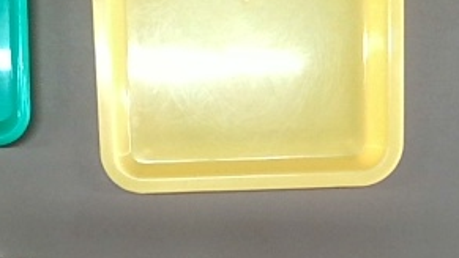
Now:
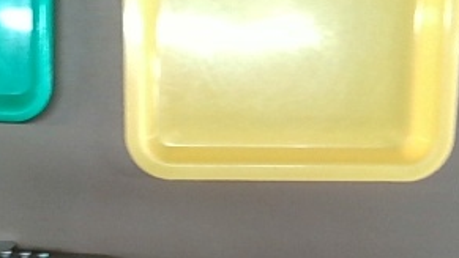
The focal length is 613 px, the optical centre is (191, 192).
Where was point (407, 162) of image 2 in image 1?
[363, 168]
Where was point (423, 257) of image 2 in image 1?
[385, 257]
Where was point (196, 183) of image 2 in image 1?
[168, 196]
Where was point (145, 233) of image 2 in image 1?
[123, 245]
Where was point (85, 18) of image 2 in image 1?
[60, 48]
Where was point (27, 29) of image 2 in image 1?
[8, 61]
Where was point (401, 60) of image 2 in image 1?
[352, 75]
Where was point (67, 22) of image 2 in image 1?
[43, 53]
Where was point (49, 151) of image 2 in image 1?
[31, 172]
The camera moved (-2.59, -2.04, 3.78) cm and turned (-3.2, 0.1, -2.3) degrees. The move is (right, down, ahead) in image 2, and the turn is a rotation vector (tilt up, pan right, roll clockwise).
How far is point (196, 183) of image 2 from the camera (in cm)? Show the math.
Same point in image 1: (168, 196)
Lens distortion: small
Without the rotation = (168, 196) rotated by (3.2, -0.1, 2.3) degrees = (167, 161)
Parallax in x = 167 - 196 = -29 px
Pixels from centre = 167 - 191 = -24 px
Depth = (focal length * move right - pixels from centre * move ahead) / parallax = (613 * (-2.59) - (-24) * 3.78) / (-29) = (-1587.67 - (-90.72)) / (-29) = -1496.95 / (-29) = 51.6 cm
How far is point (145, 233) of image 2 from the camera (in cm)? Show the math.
Same point in image 1: (123, 245)
Lens distortion: small
Without the rotation = (123, 245) rotated by (3.2, -0.1, 2.3) degrees = (121, 208)
Parallax in y = 208 - 233 = -25 px
Pixels from centre = 208 - 192 = 16 px
Depth = (focal length * move down - pixels from centre * move ahead) / parallax = (613 * (-2.04) - 16 * 3.78) / (-25) = (-1250.52 - 60.48) / (-25) = -1311 / (-25) = 52.4 cm
